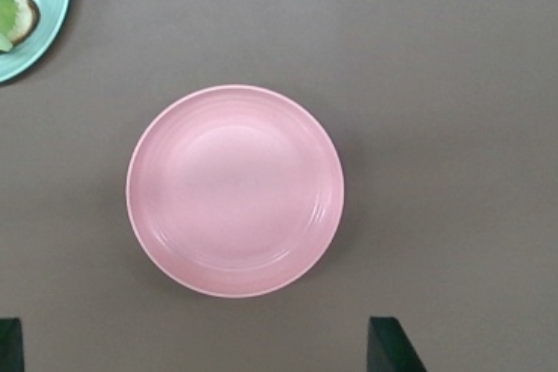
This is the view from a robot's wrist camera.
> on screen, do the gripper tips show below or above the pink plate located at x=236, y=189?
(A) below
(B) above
A
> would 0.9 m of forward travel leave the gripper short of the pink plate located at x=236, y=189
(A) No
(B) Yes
A
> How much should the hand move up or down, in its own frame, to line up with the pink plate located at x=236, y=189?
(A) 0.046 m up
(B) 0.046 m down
B
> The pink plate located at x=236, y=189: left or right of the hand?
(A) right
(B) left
A
